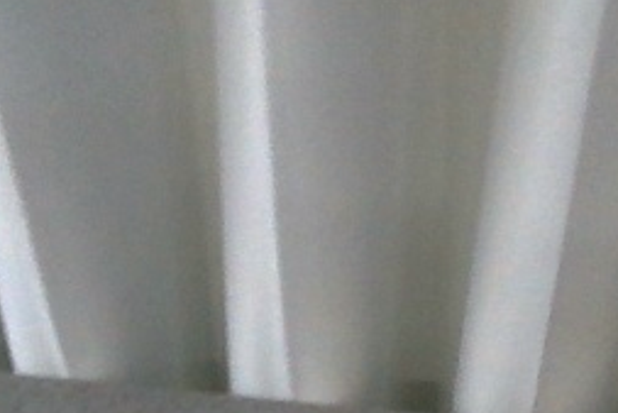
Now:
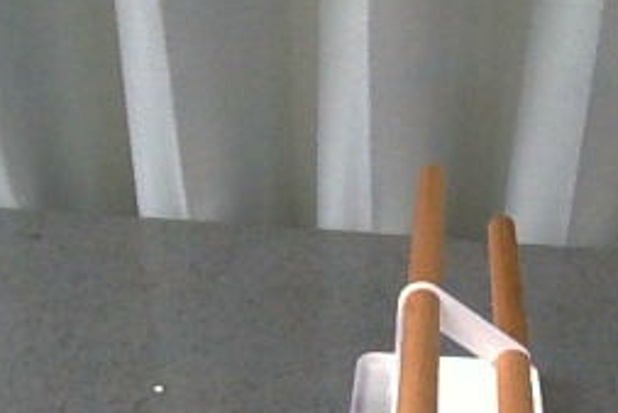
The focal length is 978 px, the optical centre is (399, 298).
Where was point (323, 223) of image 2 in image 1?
[236, 384]
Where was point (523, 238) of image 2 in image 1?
out of view
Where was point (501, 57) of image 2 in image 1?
[450, 208]
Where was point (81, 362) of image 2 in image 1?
out of view
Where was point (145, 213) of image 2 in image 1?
[18, 369]
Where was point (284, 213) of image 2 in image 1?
[192, 365]
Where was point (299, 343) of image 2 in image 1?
out of view
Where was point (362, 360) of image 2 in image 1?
out of view
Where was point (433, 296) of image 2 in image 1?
out of view
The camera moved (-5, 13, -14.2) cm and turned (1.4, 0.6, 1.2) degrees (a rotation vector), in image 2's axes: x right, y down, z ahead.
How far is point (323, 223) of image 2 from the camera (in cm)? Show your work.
In image 1: (236, 384)
Lens distortion: small
With the camera's turn undone = (236, 384) rotated by (-1.4, -0.6, -1.2) degrees = (227, 412)
Parallax in y = 412 - 223 = 189 px
Pixels from centre = 412 - 298 = 114 px
Depth = (focal length * move down - pixels from centre * move ahead) / parallax = (978 * 13 - 114 * (-14.2)) / 189 = (12714 - (-1618.8)) / 189 = 14332.8 / 189 = 75.8 cm
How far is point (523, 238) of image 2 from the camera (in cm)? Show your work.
In image 1: out of view, so can't triangulate
Depth: about 74.4 cm
